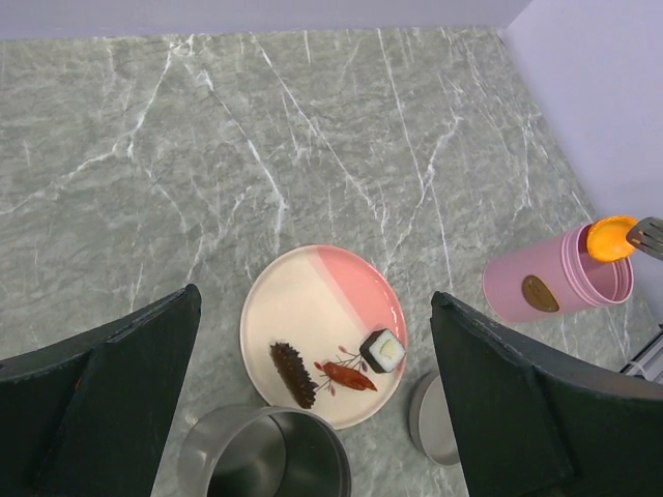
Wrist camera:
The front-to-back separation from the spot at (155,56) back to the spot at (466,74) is 26.2 cm.
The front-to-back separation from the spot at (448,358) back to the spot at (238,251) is 34.0 cm.
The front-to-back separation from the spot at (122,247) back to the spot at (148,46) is 8.5 cm.
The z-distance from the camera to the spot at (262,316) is 44.6 cm.
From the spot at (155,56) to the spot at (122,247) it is 25.4 cm.
